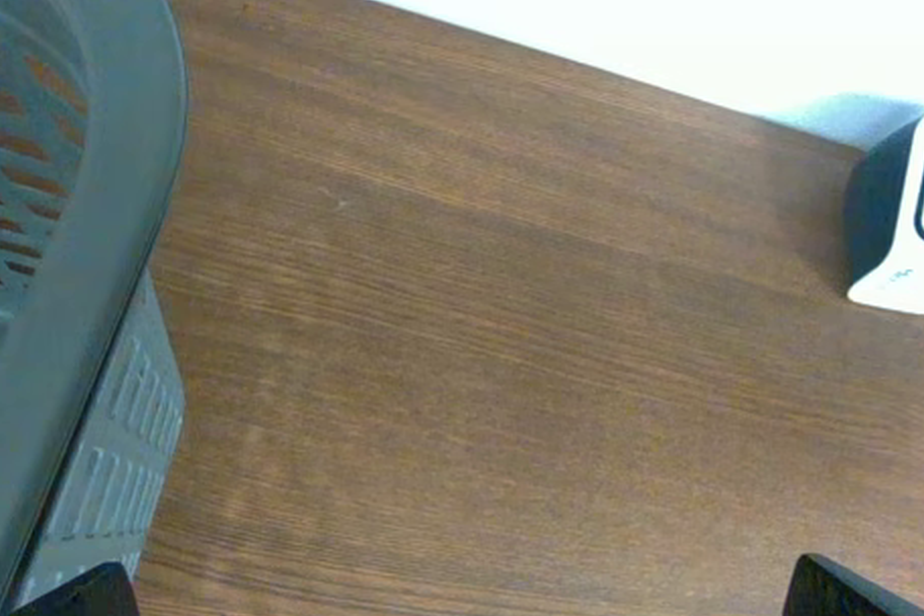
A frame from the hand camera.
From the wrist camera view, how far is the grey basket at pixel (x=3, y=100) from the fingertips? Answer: Estimated at 0.23 meters.
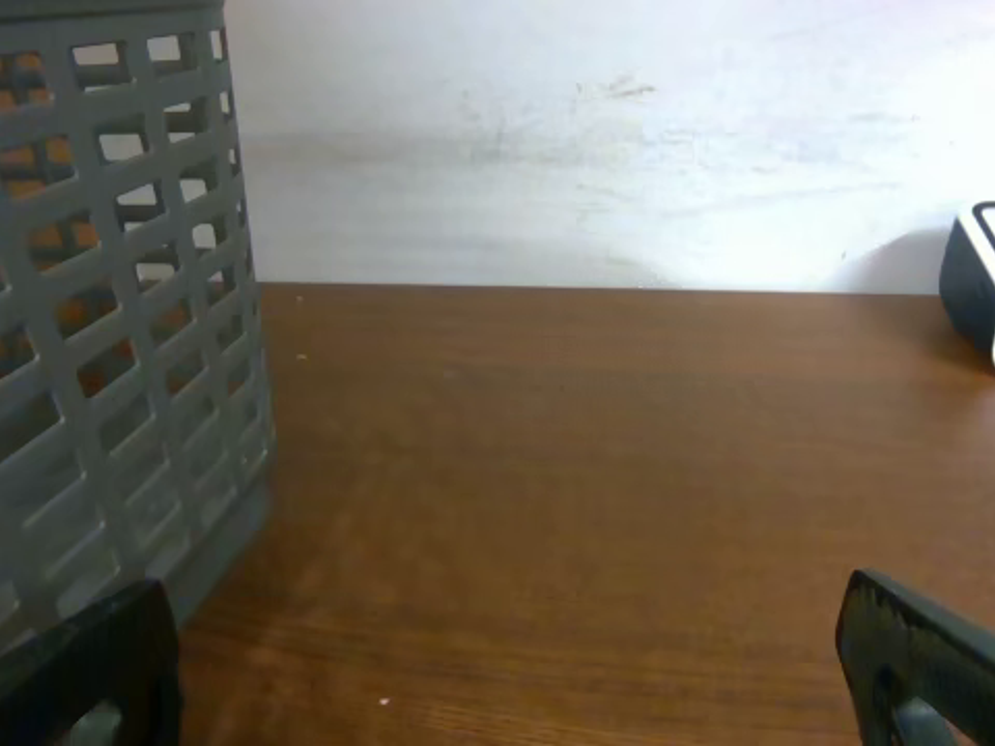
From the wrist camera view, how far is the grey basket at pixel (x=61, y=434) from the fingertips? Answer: Estimated at 0.19 meters.
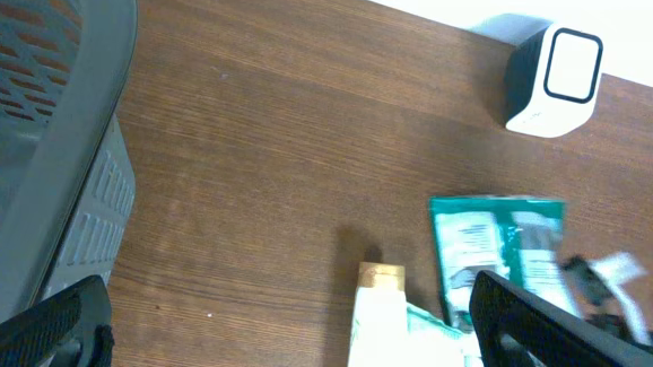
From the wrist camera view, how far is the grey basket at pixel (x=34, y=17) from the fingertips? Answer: Estimated at 0.22 meters.
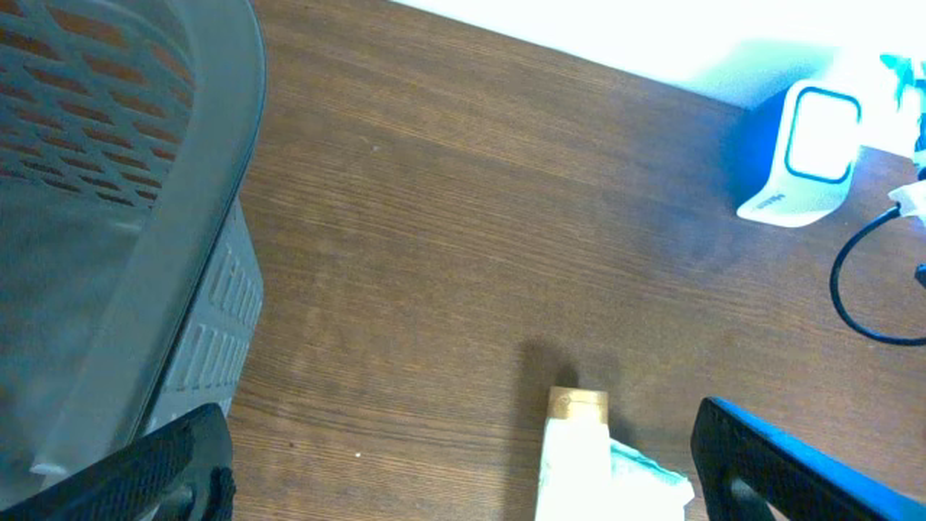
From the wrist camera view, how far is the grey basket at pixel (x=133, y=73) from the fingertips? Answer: Estimated at 0.21 meters.
